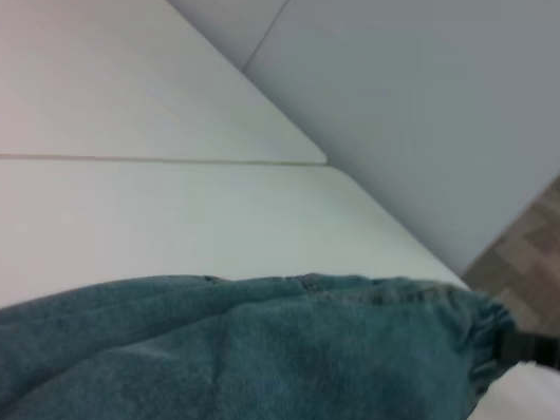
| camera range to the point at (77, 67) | 542 millimeters |
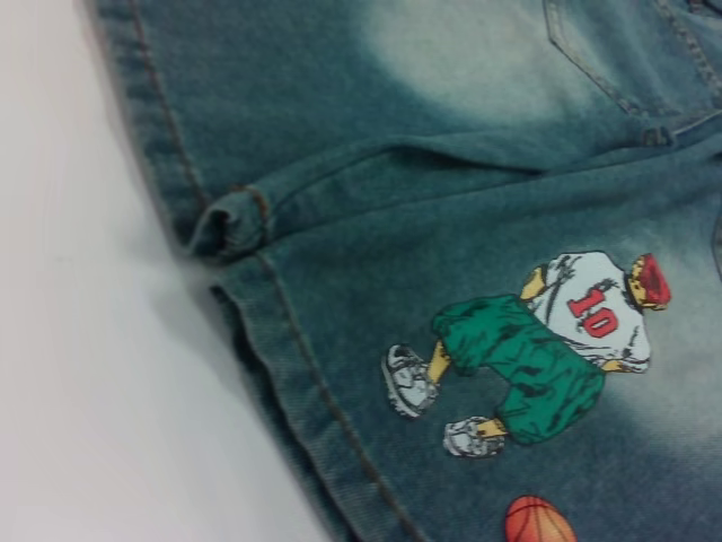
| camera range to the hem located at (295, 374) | 216 millimeters |
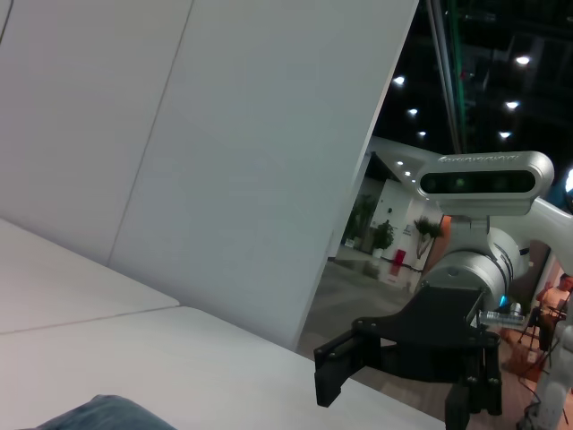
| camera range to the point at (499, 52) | 4371 millimeters |
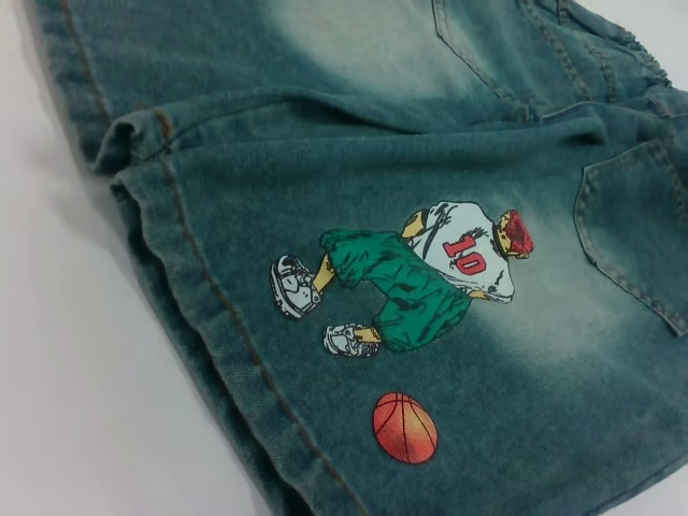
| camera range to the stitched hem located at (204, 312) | 222 millimeters |
